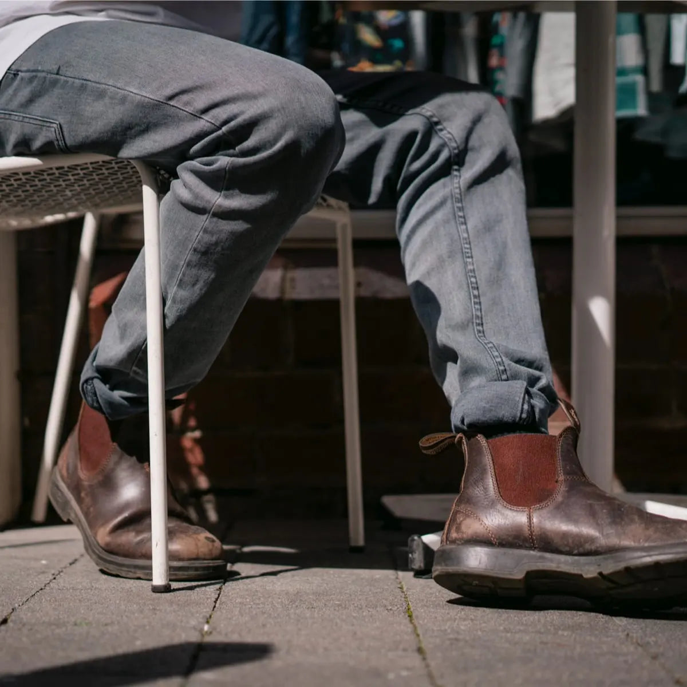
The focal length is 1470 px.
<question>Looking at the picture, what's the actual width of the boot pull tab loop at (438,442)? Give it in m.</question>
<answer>0.02</answer>
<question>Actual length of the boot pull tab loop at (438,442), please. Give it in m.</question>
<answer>0.05</answer>
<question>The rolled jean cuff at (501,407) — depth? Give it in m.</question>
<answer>1.61</answer>
